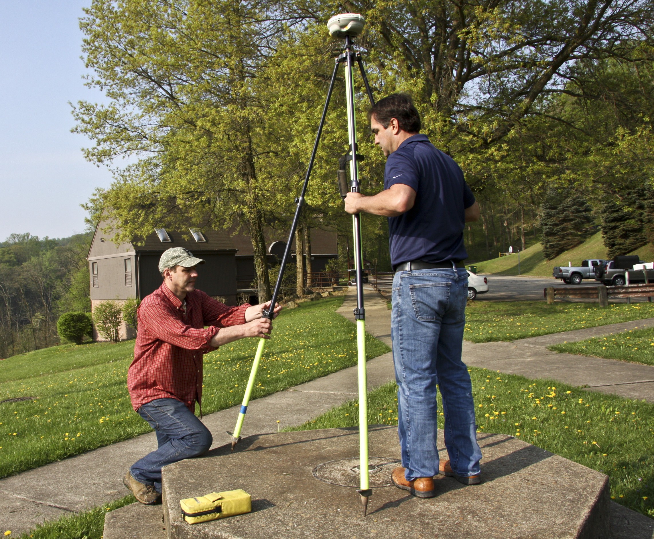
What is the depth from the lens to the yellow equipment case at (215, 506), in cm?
265.8
